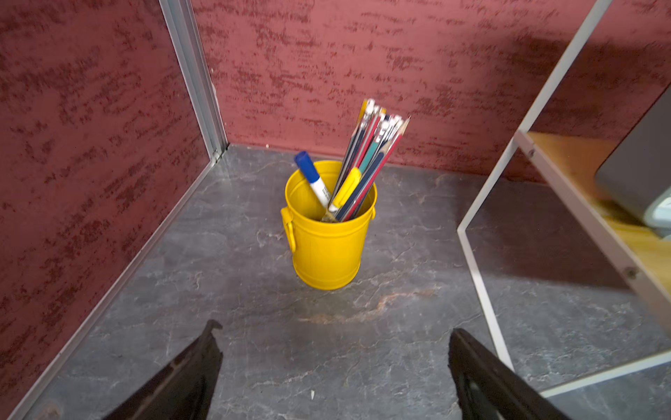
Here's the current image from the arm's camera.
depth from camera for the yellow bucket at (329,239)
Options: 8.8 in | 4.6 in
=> 8.8 in
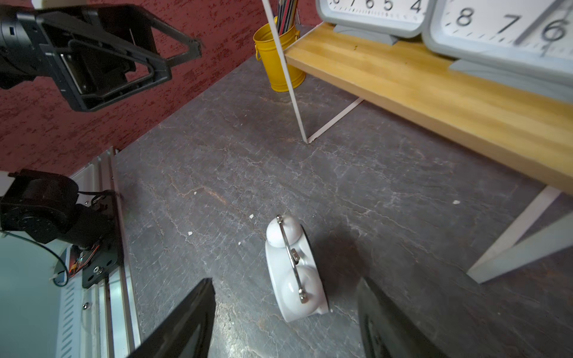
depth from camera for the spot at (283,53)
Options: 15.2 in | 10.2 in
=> 10.2 in
